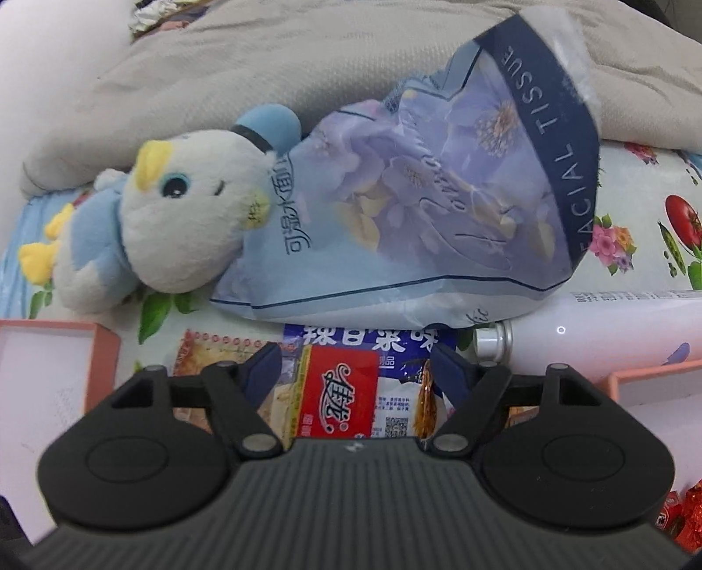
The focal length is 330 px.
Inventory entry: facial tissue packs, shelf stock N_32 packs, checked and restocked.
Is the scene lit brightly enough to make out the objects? Yes, it is well lit
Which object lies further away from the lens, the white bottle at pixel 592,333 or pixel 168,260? Looks like pixel 168,260.
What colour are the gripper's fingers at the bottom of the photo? Black
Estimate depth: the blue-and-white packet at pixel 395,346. The depth is 18 centimeters.
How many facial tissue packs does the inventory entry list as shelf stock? N_32 packs
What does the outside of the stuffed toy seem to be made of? Soft plush fabric
